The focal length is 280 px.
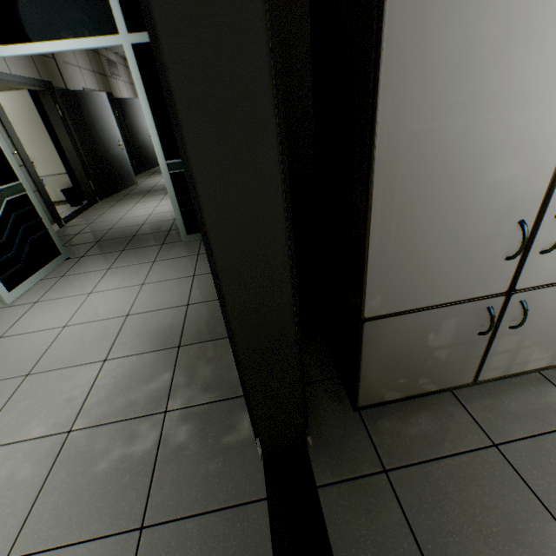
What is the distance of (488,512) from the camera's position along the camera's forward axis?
3.34ft

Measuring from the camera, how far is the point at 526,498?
1044mm

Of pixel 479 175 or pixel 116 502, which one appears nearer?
pixel 479 175

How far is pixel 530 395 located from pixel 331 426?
1.00 m

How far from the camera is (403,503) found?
1068mm

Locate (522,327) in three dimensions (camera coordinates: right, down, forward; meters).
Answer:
(1.05, 0.21, 1.20)

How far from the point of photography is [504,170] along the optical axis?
2.69 ft

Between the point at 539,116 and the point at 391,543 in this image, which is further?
the point at 391,543

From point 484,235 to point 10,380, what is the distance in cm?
274

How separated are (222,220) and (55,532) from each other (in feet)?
4.73

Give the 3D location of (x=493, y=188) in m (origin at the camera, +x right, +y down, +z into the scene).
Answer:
(0.66, -0.27, 0.84)

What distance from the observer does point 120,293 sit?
8.70 feet

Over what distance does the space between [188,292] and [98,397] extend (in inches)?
42.9

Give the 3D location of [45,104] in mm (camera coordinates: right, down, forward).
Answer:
(-4287, -3198, 5129)

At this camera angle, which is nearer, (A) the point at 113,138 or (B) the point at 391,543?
(B) the point at 391,543

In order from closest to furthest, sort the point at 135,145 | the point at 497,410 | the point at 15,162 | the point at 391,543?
the point at 391,543
the point at 497,410
the point at 15,162
the point at 135,145

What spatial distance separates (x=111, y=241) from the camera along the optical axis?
390 cm

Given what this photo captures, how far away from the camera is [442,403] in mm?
1391

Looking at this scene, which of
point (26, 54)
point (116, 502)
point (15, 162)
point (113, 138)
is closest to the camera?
point (116, 502)

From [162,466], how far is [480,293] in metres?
1.55

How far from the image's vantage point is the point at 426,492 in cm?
109

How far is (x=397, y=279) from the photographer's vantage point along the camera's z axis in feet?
3.15

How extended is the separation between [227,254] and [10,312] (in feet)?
9.83
